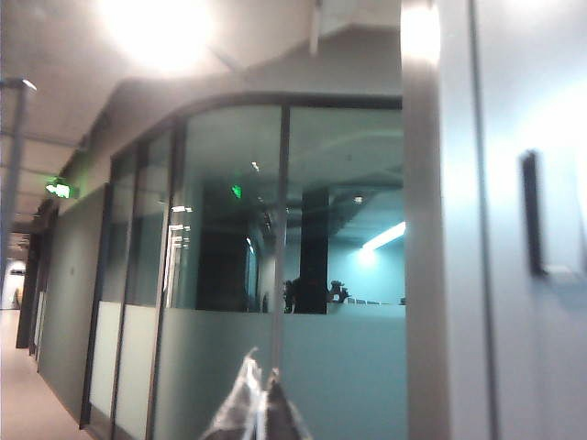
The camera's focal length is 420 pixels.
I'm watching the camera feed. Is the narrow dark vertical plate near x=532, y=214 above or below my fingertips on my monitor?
above
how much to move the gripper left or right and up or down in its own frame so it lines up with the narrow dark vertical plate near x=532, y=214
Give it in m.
0.160 right and 0.051 down
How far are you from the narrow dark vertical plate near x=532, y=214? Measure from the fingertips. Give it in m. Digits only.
0.246
